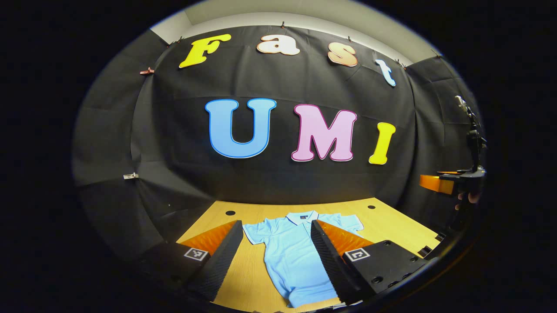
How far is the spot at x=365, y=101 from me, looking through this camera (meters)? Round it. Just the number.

0.62

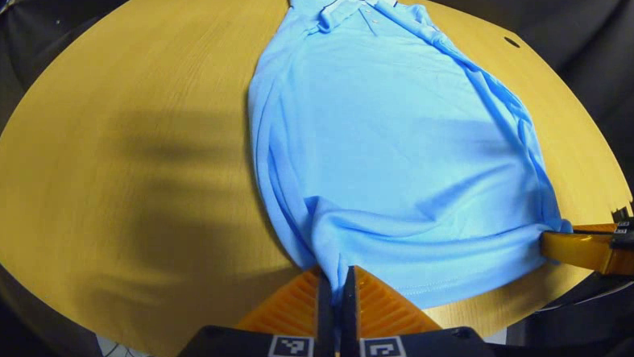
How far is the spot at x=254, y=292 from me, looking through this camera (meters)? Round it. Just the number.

0.14

